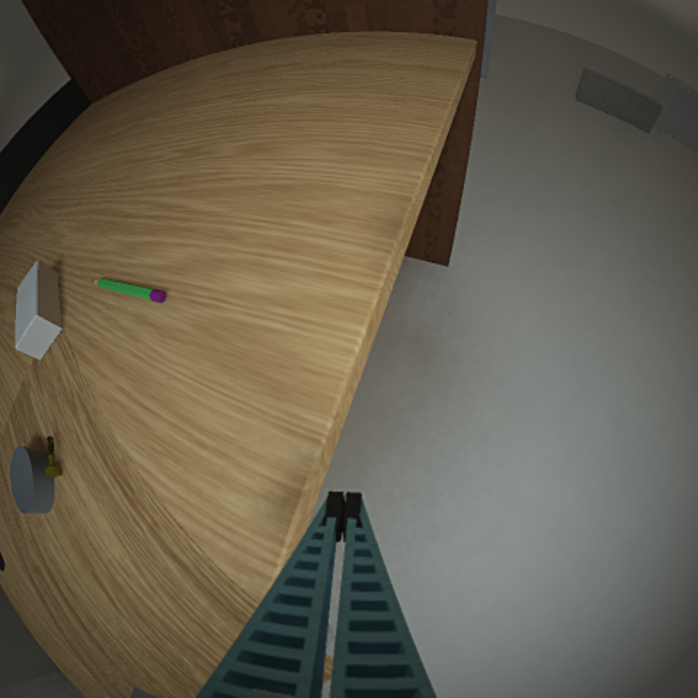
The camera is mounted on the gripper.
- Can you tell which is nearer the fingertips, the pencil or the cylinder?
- The pencil
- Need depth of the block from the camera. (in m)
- ~0.156 meters
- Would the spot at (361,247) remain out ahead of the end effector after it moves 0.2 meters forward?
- No
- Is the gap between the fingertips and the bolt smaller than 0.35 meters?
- Yes
